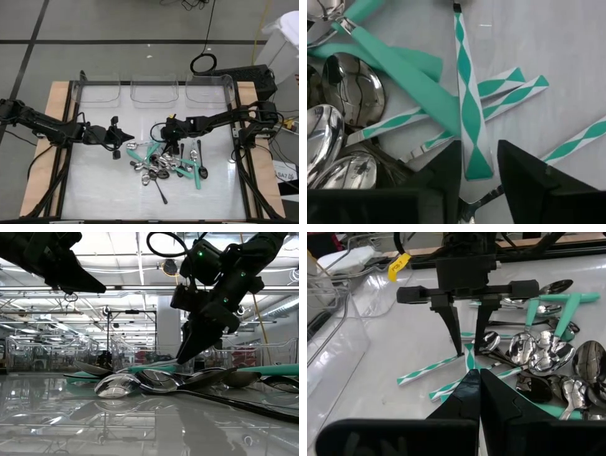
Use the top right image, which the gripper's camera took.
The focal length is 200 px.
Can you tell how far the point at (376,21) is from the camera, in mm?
171 millimeters
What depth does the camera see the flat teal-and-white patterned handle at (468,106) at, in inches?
4.4 inches
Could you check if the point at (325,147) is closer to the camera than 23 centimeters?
Yes
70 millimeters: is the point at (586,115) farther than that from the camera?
Yes
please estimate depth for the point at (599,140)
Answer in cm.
14.0 centimeters
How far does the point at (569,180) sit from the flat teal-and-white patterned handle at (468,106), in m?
0.062 meters
